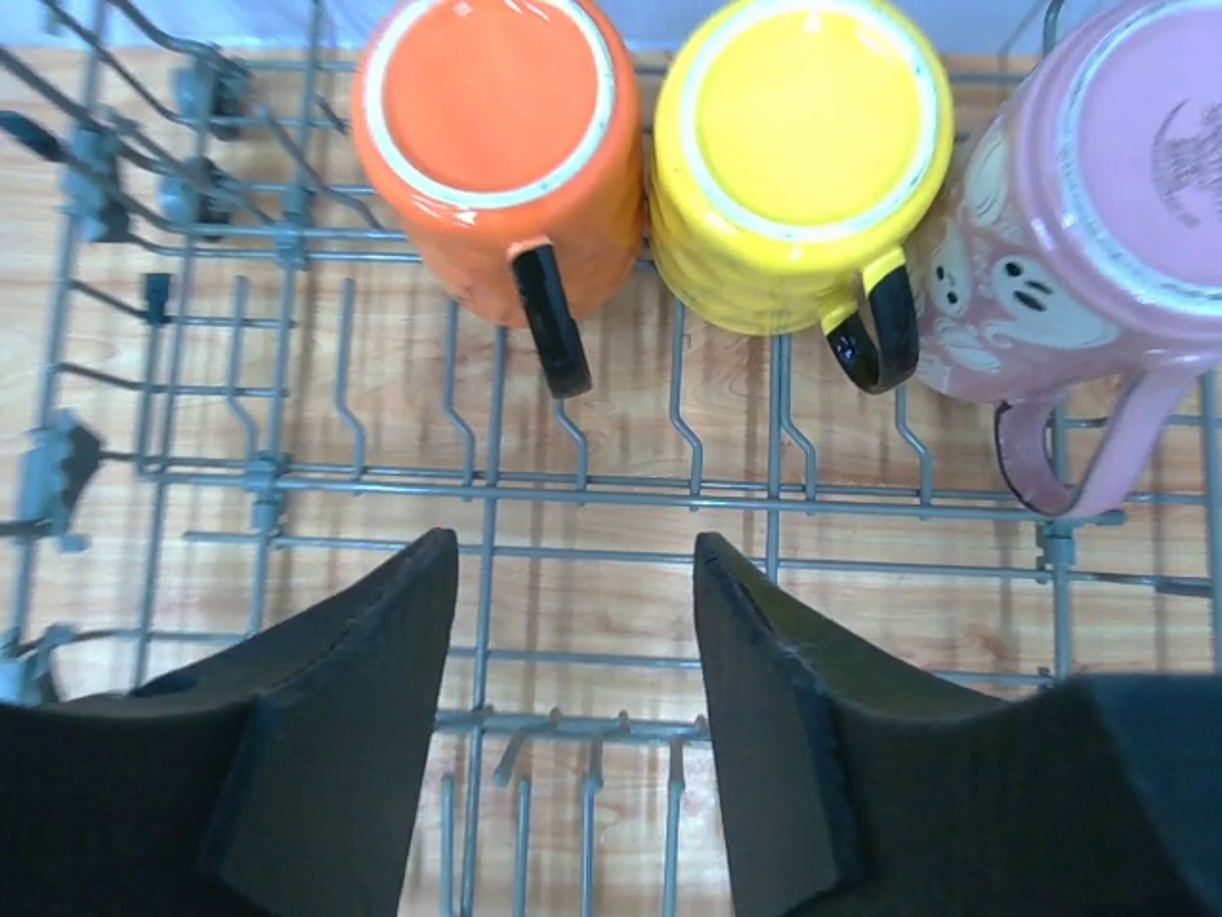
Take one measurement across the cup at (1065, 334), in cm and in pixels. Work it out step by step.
True size ≈ 13.5 cm
Edge pixels: (1065, 42), (1065, 516)
Size in pixels = 516 - 42 = 474 px
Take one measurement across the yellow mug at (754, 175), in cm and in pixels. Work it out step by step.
True size ≈ 7.6 cm
Edge pixels: (654, 159), (929, 205)
Size in pixels = sqrt((929 - 654)^2 + (205 - 159)^2) = 279 px
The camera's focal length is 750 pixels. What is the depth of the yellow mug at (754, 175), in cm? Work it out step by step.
Distance from the camera = focal length * true size / size in pixels = 750 * 7.6 / 279 = 20.4 cm
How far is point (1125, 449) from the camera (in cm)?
20.7
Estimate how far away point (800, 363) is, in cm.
32.4
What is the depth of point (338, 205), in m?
0.336
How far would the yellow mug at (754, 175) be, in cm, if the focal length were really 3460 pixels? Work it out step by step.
Distance from the camera = focal length * true size / size in pixels = 3460 * 7.6 / 279 = 94.3 cm
